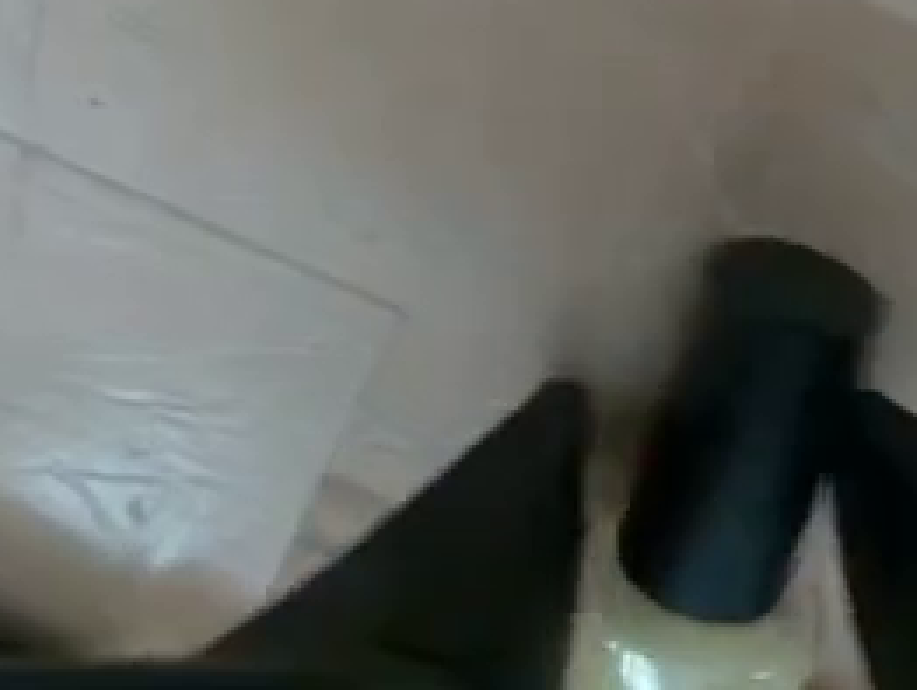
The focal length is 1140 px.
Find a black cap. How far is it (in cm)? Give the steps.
Pixel: (754, 411)
Endpoints: (683, 614), (808, 249)
Size in the image = sqrt((808 - 683)**2 + (614 - 249)**2) = 386 px
Physical size ~ 3.4 cm
Depth = focal length * physical size / size in the image = 1140 * 3.4 / 386 = 10.0 cm
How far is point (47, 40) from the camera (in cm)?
9.2
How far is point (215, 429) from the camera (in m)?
0.108
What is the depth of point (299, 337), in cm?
10.4
